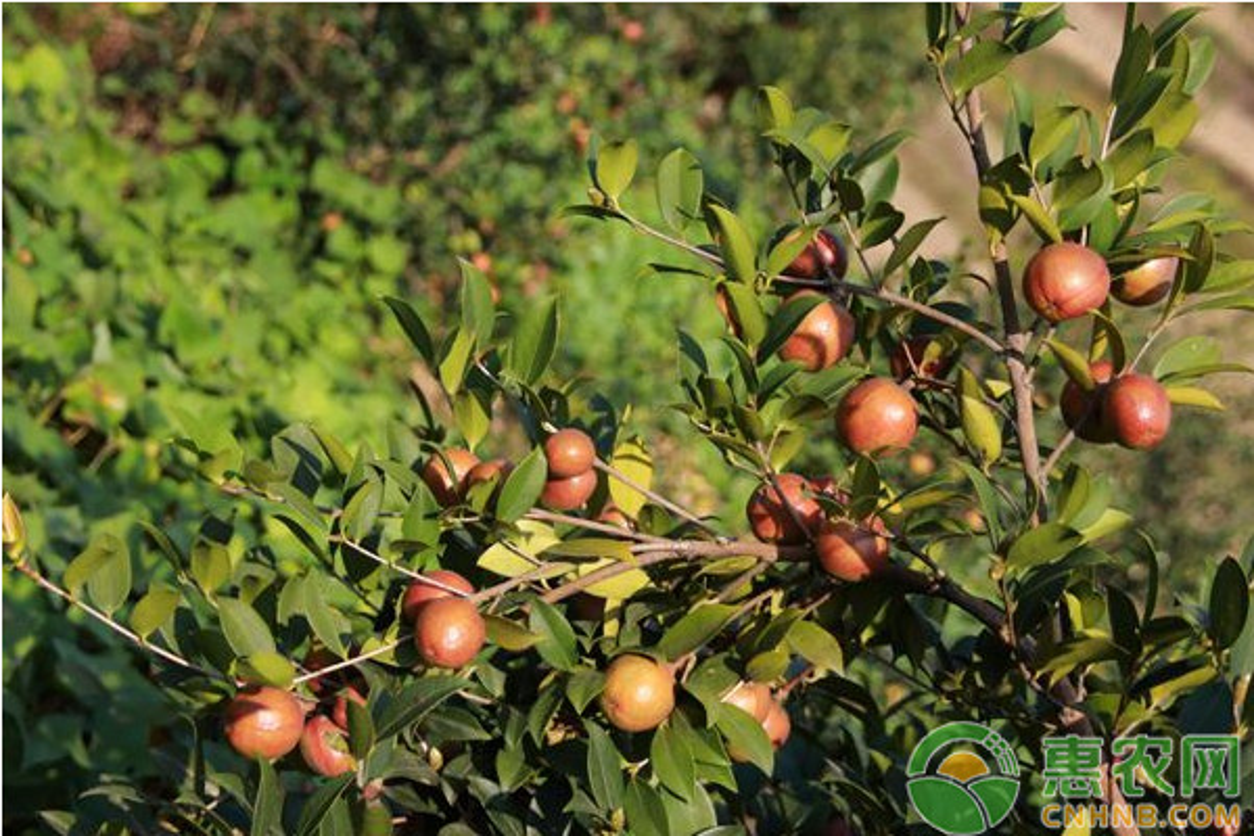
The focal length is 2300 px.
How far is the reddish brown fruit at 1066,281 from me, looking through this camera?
roughly 1.014 metres
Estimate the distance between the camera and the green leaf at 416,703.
roughly 0.986 metres
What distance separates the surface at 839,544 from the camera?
roughly 1.033 metres
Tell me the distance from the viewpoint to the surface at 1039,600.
roughly 1.020 metres
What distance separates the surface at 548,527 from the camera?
roughly 1.085 metres
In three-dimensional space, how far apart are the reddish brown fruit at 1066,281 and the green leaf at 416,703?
roughly 0.338 metres
